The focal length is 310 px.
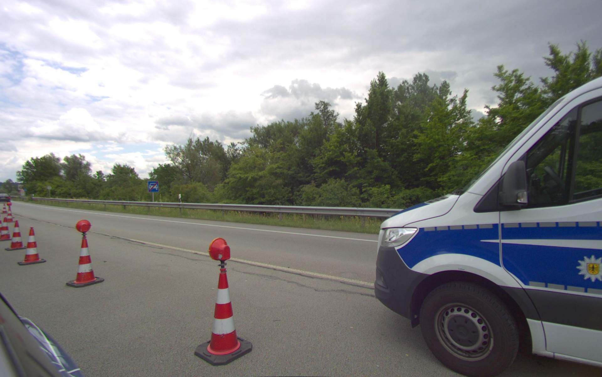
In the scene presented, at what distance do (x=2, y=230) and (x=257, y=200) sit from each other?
39.8 ft

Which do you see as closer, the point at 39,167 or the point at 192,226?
the point at 192,226

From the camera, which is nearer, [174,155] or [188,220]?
[188,220]

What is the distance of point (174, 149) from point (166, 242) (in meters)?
43.4

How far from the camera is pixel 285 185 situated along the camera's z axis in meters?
23.4

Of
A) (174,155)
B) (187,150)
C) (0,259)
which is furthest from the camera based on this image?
(187,150)

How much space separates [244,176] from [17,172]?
253ft

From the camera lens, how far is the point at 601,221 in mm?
1995

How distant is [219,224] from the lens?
45.7 feet

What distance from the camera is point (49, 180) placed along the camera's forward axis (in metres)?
70.0

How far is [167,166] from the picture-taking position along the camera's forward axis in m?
49.3

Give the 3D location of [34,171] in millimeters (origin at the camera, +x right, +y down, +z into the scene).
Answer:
(-60112, -3592, 71716)

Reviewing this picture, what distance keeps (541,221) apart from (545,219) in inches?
1.1

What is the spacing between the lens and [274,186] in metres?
19.3

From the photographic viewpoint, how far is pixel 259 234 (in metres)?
10.6

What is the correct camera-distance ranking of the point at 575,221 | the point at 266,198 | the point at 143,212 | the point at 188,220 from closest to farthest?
the point at 575,221 < the point at 188,220 < the point at 266,198 < the point at 143,212

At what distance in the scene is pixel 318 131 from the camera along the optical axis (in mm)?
21714

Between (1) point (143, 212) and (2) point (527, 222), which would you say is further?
(1) point (143, 212)

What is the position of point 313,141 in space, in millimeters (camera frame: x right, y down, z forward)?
(1176, -3116, 21703)

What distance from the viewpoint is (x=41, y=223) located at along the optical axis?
1612 centimetres

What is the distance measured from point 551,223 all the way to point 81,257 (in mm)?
8520

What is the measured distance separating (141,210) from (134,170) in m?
49.3

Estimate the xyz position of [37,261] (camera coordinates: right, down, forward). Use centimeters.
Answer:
(-554, 155, 669)
